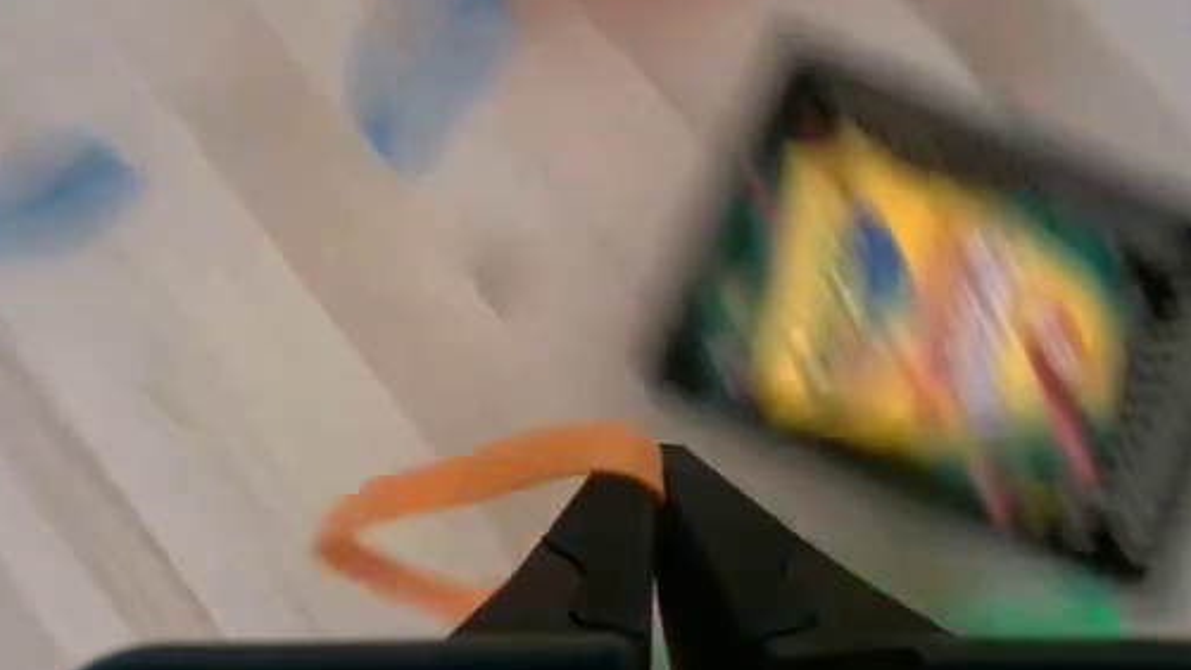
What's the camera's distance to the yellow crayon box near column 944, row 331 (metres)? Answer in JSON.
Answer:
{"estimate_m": 0.220}
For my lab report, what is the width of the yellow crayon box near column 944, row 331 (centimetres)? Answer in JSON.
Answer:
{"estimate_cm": 10.2}
